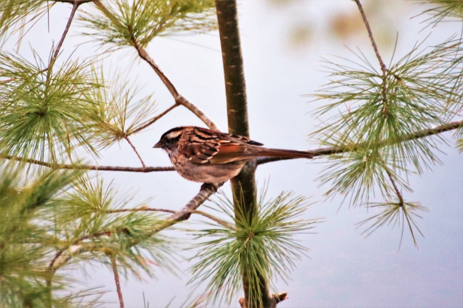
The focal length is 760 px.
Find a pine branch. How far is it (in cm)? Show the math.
Pixel: (158, 228)
Endpoints: (48, 266), (222, 183)
Apparent size = √((222 - 48)² + (266 - 183)²) = 193 px
Actual size ≈ 16.0 cm
Distance from the camera = focal length × actual size / apparent size = 760 × 16.0 / 193 = 63.0 cm
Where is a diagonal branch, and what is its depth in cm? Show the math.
Pixel: (173, 89)
Endpoints: (132, 39), (217, 130)
Apparent size = √((217 - 132)² + (130 - 39)²) = 125 px
Actual size ≈ 13.7 cm
Distance from the camera = focal length × actual size / apparent size = 760 × 13.7 / 125 = 83.3 cm
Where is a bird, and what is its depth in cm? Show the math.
Pixel: (214, 152)
Endpoints: (153, 147), (312, 157)
Apparent size = √((312 - 153)² + (157 - 147)²) = 159 px
Actual size ≈ 16.6 cm
Distance from the camera = focal length × actual size / apparent size = 760 × 16.6 / 159 = 79.3 cm
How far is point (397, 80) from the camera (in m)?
0.664
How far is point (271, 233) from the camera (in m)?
0.654
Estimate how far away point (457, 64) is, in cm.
65.9
